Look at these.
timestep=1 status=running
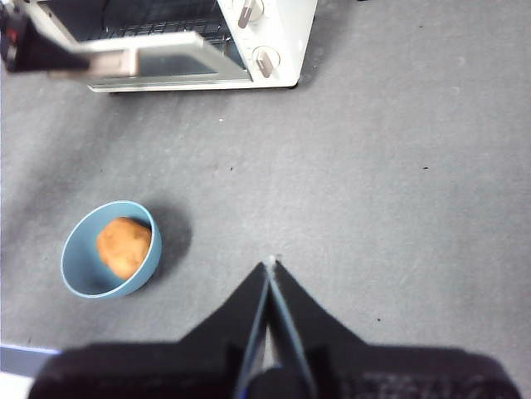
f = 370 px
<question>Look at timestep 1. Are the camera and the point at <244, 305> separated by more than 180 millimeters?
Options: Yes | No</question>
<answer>No</answer>
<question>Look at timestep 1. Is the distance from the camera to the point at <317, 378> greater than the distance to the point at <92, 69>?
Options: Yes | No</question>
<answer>No</answer>
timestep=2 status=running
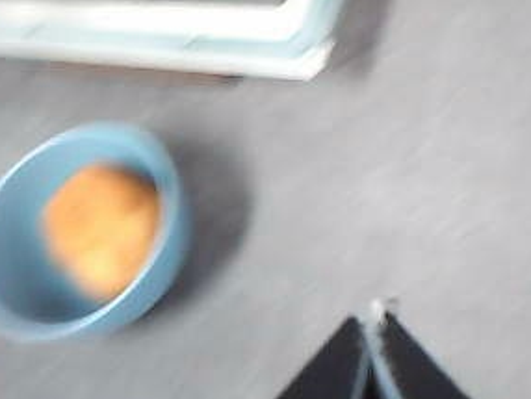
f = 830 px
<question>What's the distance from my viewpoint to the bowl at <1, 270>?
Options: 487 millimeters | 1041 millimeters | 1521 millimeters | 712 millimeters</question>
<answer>487 millimeters</answer>
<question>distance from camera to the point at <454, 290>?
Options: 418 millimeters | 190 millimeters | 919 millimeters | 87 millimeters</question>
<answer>418 millimeters</answer>
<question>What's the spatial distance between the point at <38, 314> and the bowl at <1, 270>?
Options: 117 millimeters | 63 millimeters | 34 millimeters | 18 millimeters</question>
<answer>34 millimeters</answer>
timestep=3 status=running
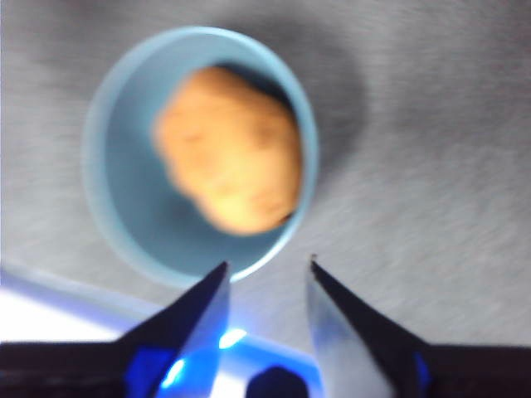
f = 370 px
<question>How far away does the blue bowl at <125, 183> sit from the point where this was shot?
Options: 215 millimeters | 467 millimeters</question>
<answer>215 millimeters</answer>
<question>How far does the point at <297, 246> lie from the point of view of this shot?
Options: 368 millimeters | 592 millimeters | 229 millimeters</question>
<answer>229 millimeters</answer>
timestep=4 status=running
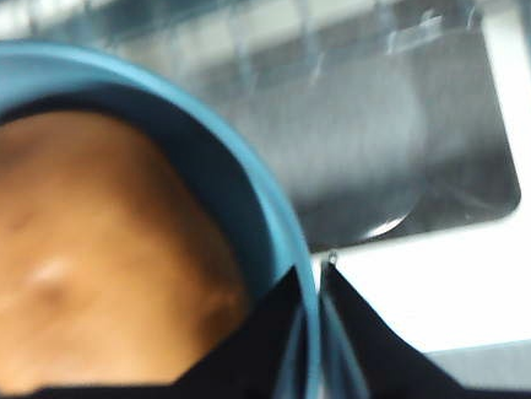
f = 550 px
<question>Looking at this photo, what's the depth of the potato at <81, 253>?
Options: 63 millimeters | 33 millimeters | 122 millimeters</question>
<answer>122 millimeters</answer>
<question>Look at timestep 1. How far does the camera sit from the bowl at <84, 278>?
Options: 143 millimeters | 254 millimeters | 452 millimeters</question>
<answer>452 millimeters</answer>
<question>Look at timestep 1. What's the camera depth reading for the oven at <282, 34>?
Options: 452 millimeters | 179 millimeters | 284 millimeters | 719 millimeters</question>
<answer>452 millimeters</answer>
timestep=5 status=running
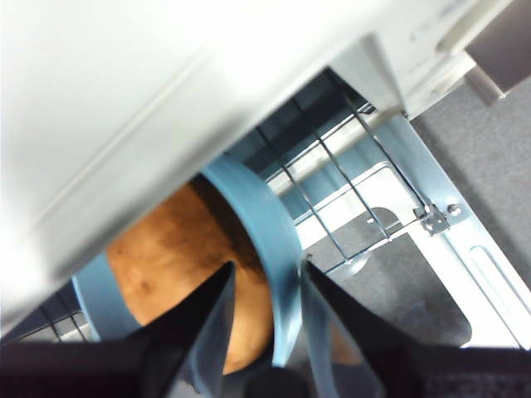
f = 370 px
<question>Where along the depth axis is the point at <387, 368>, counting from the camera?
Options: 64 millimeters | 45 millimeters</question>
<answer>64 millimeters</answer>
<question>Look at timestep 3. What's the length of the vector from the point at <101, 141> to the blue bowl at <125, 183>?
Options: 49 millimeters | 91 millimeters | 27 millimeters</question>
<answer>27 millimeters</answer>
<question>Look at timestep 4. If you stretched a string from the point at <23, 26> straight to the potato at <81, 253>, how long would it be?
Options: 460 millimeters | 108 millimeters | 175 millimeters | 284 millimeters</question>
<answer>175 millimeters</answer>
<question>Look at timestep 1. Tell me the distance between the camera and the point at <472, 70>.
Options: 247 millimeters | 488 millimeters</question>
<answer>488 millimeters</answer>
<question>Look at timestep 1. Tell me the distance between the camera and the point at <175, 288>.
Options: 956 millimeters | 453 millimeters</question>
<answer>453 millimeters</answer>
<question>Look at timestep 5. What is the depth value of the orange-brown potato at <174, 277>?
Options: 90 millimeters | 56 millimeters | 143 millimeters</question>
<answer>143 millimeters</answer>
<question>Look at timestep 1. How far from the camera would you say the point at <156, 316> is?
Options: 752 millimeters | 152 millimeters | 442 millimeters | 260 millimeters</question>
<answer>442 millimeters</answer>
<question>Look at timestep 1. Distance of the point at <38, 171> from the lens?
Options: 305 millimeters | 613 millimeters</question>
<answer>613 millimeters</answer>
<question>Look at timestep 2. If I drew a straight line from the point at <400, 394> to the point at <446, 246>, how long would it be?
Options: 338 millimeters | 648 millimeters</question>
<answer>338 millimeters</answer>
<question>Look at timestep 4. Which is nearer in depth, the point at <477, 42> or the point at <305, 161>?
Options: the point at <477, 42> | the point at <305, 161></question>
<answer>the point at <477, 42></answer>
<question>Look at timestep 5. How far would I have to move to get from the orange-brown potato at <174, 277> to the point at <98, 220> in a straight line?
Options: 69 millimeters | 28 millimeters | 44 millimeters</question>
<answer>69 millimeters</answer>
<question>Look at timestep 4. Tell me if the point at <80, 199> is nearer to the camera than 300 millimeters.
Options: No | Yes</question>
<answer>Yes</answer>
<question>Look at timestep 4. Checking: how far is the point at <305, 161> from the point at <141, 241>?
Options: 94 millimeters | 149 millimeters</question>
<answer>149 millimeters</answer>
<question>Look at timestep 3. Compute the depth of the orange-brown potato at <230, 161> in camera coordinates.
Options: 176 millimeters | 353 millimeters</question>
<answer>176 millimeters</answer>
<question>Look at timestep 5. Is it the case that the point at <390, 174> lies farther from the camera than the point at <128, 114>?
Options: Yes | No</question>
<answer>Yes</answer>
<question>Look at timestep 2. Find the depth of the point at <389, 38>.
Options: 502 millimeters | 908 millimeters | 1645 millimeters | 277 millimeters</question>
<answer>502 millimeters</answer>
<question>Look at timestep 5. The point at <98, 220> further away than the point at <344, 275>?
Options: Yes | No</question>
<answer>No</answer>
